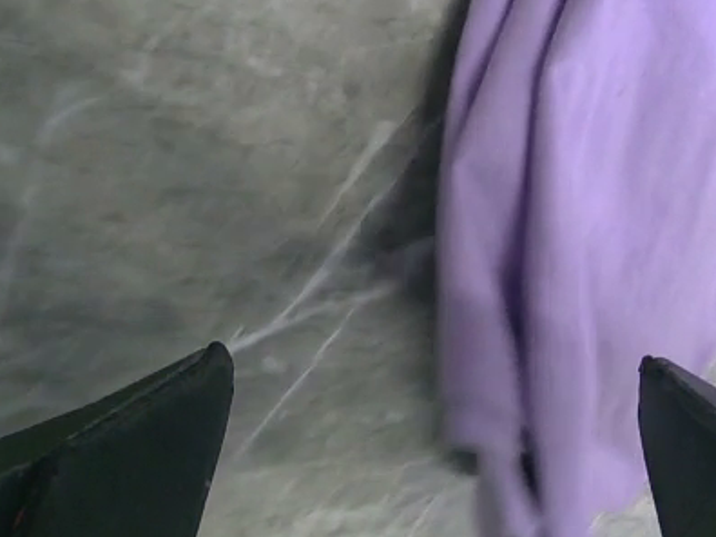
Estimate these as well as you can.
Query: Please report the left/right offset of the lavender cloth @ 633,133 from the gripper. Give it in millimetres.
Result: right: 64 mm
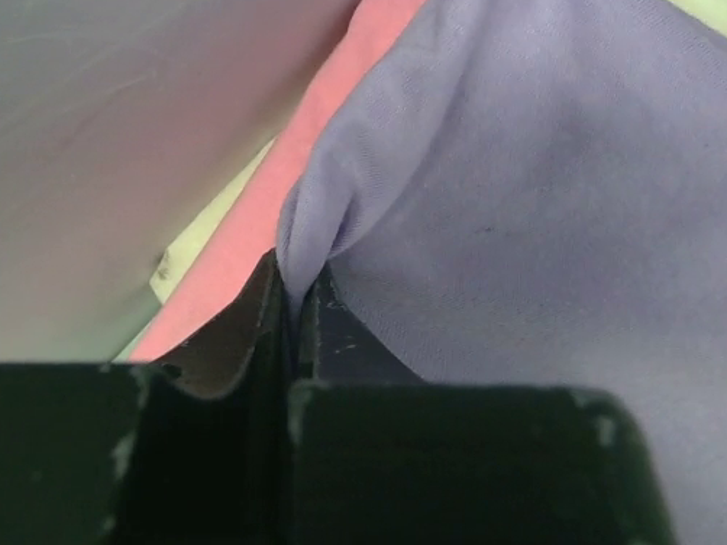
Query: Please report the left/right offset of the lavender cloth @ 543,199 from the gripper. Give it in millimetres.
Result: right: 68 mm
